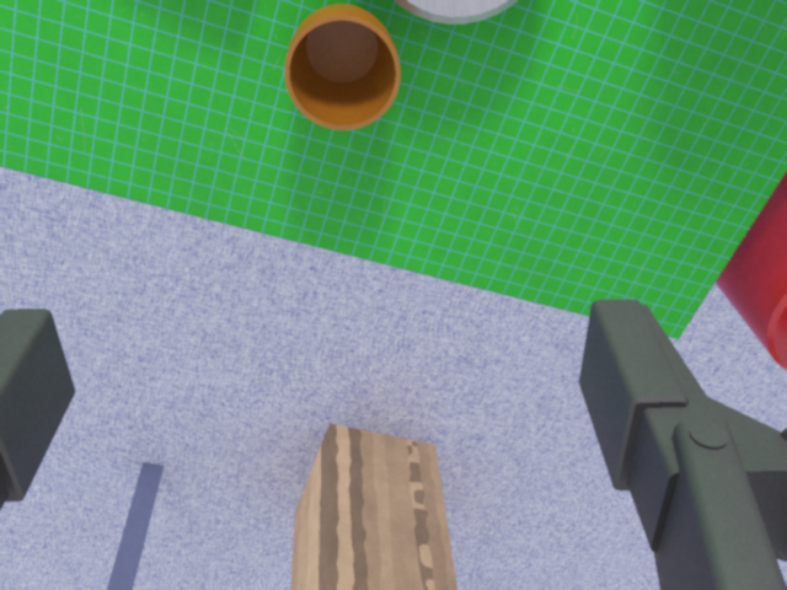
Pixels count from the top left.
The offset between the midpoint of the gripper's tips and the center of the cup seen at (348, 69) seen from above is 28 millimetres.
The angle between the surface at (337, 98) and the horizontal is 79°.
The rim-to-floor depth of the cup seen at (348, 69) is 43 millimetres.
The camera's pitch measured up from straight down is 33°.
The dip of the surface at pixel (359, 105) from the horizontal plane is 84°.
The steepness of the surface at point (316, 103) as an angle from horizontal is 86°.
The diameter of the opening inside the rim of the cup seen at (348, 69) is 46 millimetres.
